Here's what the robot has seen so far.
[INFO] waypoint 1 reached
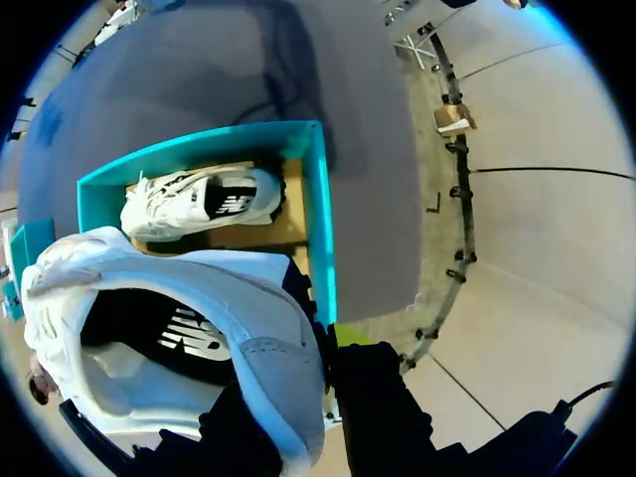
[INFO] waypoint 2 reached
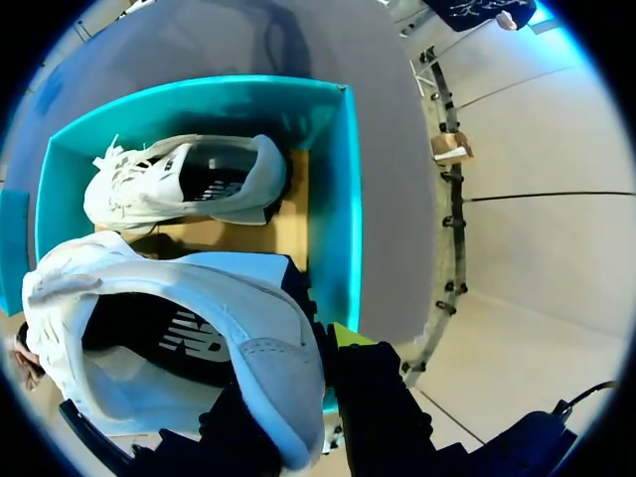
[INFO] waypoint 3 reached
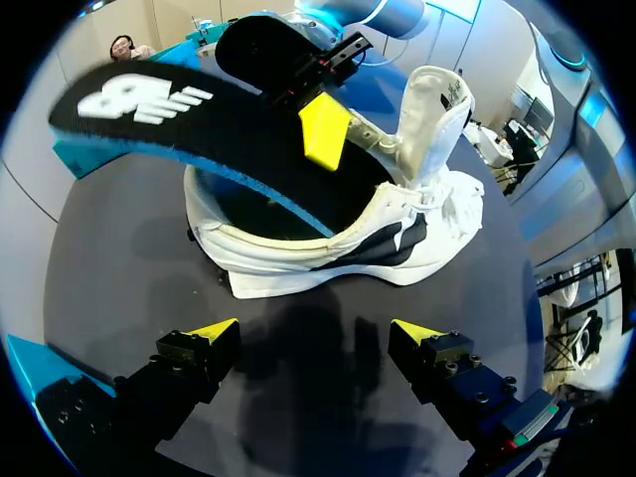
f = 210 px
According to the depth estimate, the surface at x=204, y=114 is 62 mm from the camera.
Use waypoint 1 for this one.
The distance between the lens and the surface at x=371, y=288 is 405 mm.
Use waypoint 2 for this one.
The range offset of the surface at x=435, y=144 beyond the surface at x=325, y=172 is 1005 mm.
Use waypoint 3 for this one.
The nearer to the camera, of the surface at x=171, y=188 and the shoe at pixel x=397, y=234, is the shoe at pixel x=397, y=234.
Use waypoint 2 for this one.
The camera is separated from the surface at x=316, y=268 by 241 mm.
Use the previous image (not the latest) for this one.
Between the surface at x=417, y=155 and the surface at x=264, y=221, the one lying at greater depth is the surface at x=417, y=155.
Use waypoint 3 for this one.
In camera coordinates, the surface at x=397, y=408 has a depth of 145 mm.
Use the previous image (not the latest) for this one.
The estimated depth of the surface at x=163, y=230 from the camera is 231 mm.
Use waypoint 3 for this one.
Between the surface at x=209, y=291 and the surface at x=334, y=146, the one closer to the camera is the surface at x=334, y=146.
